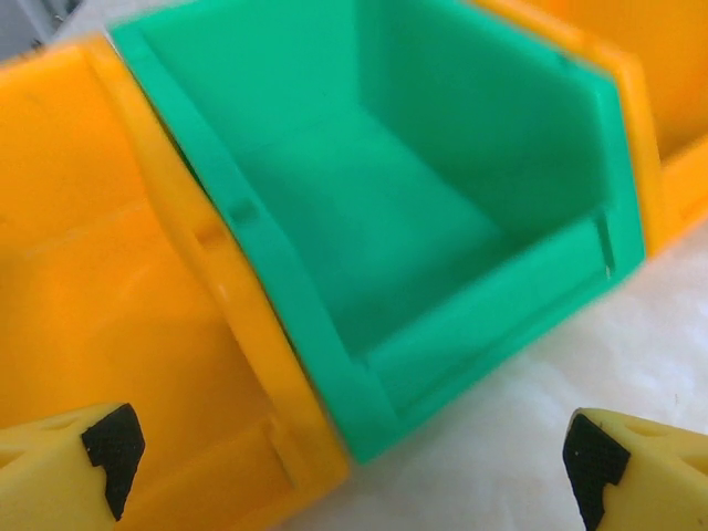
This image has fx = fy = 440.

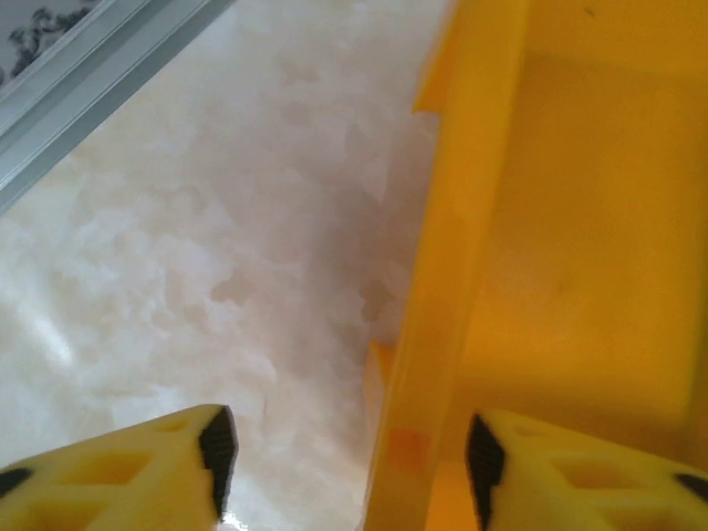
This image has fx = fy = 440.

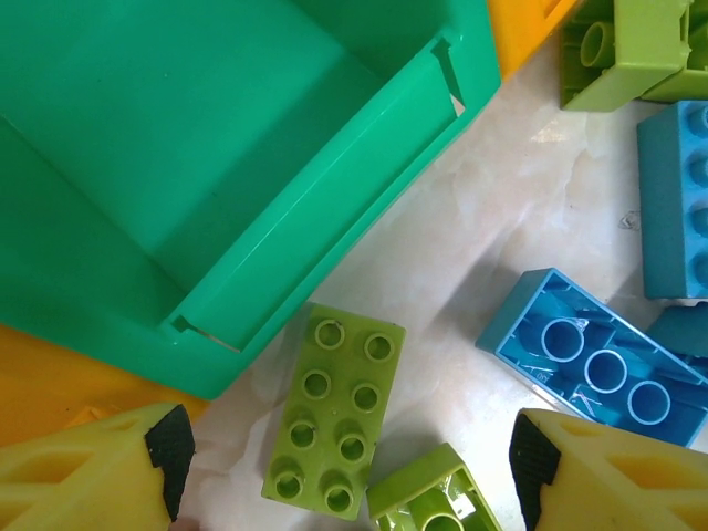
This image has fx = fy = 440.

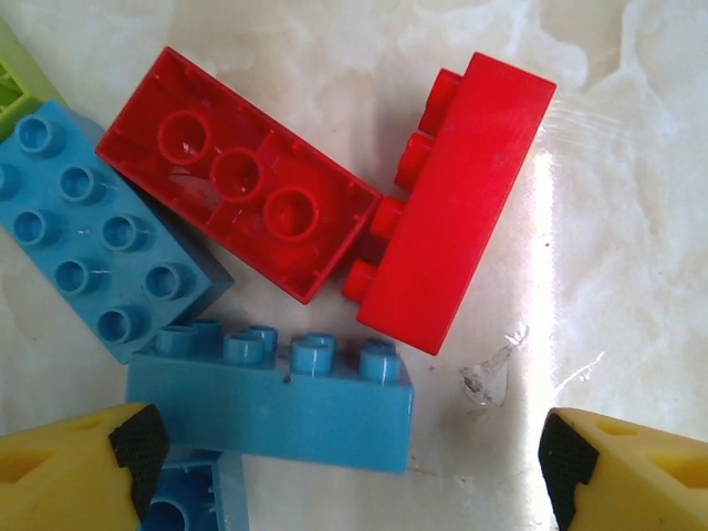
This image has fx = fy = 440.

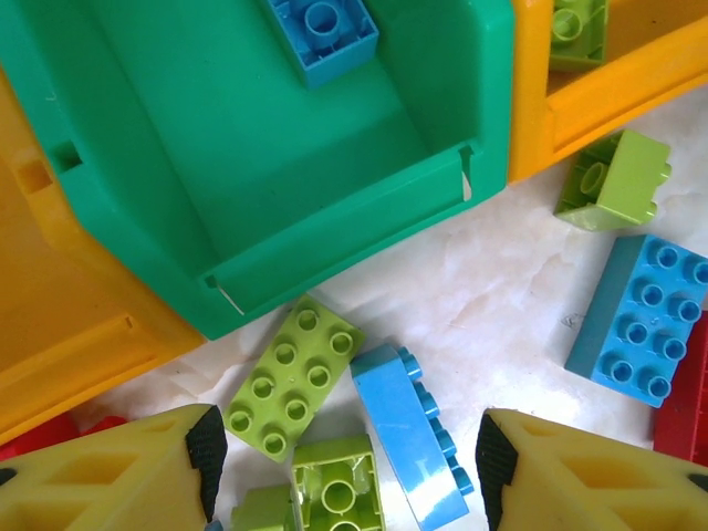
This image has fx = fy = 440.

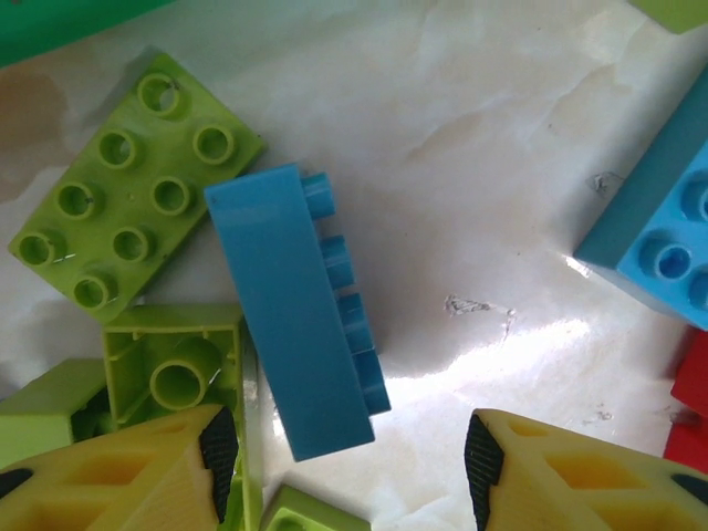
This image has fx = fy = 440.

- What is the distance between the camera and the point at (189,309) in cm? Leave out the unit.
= 11.5
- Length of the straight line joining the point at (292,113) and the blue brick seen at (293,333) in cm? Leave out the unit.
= 5.8
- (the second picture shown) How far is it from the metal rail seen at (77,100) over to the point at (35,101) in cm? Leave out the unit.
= 1.4
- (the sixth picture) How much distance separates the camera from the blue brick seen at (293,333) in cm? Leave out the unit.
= 9.4
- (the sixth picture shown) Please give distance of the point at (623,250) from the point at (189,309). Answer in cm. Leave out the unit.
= 11.0
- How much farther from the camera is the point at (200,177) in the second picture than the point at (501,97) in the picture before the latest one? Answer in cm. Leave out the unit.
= 2.3
